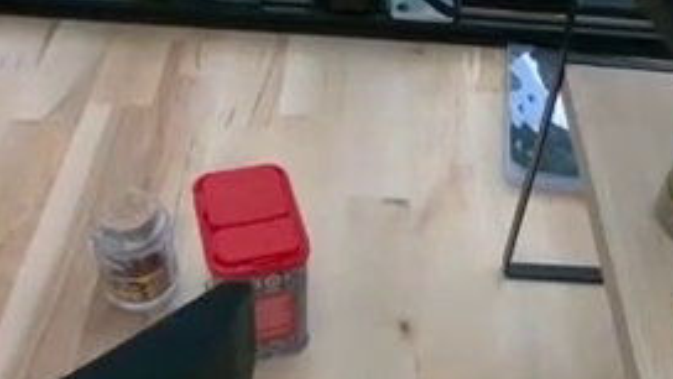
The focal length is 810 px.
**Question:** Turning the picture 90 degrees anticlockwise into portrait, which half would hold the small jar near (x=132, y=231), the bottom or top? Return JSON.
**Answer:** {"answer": "bottom"}

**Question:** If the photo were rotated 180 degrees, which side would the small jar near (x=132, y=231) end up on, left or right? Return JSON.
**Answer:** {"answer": "right"}

